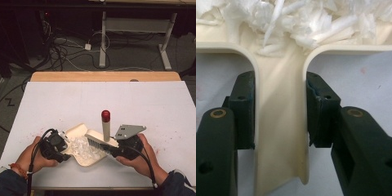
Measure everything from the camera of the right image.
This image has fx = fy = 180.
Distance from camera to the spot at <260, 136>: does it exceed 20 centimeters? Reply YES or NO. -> NO
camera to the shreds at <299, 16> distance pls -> Roughly 9.1 centimeters
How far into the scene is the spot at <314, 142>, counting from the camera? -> Roughly 8.1 centimeters
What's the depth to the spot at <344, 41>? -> Roughly 10.2 centimeters
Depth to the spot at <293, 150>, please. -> Roughly 9.5 centimeters
